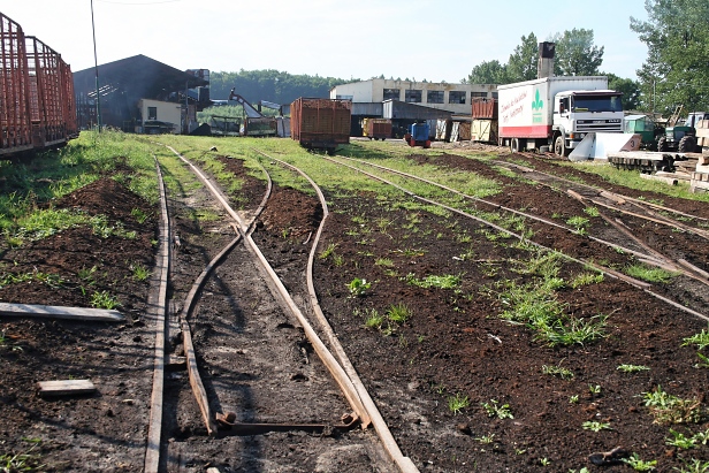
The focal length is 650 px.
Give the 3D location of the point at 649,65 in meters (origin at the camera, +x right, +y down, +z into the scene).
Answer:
(36.04, -20.93, 79.06)

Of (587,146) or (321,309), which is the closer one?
(321,309)

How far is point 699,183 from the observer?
53.9 ft

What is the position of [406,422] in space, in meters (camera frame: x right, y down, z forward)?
(0.38, 1.37, 4.75)

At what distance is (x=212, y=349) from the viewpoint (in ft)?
20.0

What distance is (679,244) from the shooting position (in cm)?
1034

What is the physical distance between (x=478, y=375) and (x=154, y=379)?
2.68 metres

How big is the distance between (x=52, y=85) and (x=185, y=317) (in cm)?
1798

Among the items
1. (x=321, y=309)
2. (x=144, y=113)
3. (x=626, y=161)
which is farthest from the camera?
(x=144, y=113)

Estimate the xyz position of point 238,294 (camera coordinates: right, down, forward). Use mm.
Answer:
(-1399, 696, 7836)

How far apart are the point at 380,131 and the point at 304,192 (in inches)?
1584

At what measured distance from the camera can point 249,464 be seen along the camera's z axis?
4125 millimetres

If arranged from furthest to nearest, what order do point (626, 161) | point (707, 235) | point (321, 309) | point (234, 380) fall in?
1. point (626, 161)
2. point (707, 235)
3. point (321, 309)
4. point (234, 380)

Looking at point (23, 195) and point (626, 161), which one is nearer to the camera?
point (23, 195)

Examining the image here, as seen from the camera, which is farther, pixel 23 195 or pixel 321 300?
pixel 23 195

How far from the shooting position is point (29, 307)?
6.15 metres

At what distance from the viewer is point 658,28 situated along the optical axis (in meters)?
78.0

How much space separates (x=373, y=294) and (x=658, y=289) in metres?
3.47

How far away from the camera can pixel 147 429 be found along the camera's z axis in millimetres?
4441

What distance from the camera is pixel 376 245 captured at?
10344 mm

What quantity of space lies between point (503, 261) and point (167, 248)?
4.97 meters

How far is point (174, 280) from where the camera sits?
8242mm

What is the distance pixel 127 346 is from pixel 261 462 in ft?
7.70
